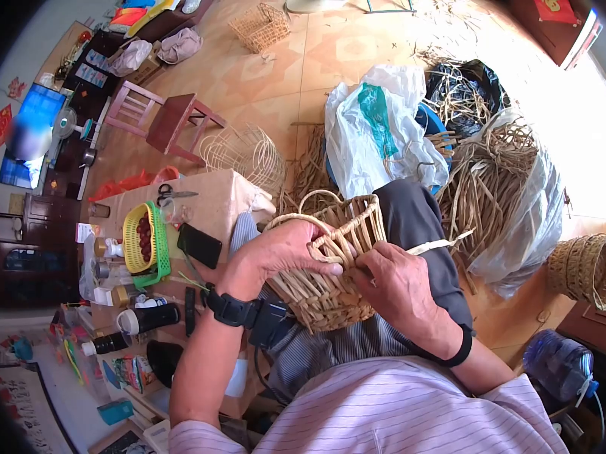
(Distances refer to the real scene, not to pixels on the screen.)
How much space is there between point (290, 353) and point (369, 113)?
2.420 ft

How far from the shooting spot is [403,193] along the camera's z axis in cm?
40.2

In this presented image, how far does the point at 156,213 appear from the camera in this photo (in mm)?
585

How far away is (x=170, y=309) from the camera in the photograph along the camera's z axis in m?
0.562

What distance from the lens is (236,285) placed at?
0.849ft

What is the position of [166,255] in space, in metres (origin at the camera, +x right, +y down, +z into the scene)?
(-0.407, 0.081, 0.600)

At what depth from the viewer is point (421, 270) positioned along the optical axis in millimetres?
276

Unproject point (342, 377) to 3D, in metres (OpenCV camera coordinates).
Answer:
(0.057, 0.223, 0.288)

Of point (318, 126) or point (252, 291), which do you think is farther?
point (318, 126)

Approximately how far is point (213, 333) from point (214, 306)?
34 millimetres

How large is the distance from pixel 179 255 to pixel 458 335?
0.675 m

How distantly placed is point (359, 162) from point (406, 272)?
18.11 inches

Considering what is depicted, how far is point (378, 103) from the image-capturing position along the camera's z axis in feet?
2.217

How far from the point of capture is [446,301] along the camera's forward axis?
0.347m

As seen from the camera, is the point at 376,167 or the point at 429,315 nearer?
the point at 429,315

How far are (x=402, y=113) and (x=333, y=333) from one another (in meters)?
0.697

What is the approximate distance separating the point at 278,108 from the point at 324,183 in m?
0.487

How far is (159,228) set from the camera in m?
0.588

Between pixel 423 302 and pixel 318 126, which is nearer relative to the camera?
pixel 423 302

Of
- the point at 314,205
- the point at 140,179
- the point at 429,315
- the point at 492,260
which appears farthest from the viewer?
the point at 140,179

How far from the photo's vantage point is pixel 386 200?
41.1cm

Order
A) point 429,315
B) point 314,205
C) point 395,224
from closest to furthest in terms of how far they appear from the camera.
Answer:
point 429,315 → point 395,224 → point 314,205

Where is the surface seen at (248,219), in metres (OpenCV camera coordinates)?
(-0.135, -0.020, 0.570)
